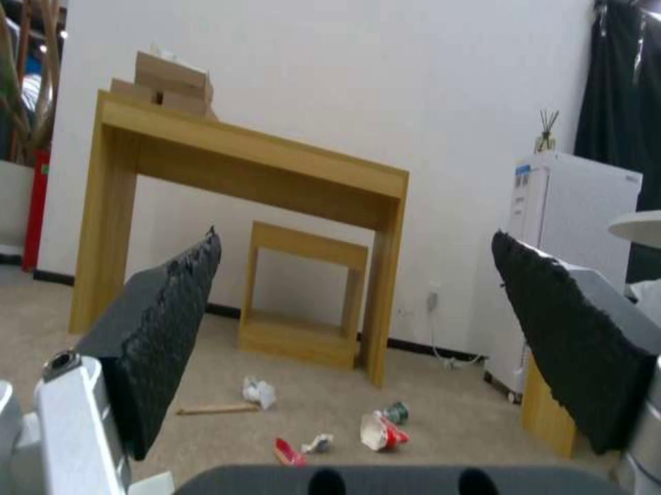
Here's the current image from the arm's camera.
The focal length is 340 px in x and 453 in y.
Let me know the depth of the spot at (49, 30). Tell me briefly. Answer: The camera is 2.00 metres from the spot at (49, 30).
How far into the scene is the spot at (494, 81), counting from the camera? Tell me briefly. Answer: Roughly 2.21 metres from the viewpoint.
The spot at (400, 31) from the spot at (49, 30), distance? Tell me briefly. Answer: The distance is about 2.14 metres.
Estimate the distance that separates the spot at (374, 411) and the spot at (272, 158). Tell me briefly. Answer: About 0.87 metres, straight-line.
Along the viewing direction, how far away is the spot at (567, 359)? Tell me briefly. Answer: Roughly 0.09 metres.
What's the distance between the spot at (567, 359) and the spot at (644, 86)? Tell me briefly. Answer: Straight line: 3.33 metres.
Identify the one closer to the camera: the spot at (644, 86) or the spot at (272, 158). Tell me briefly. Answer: The spot at (272, 158) is in front.
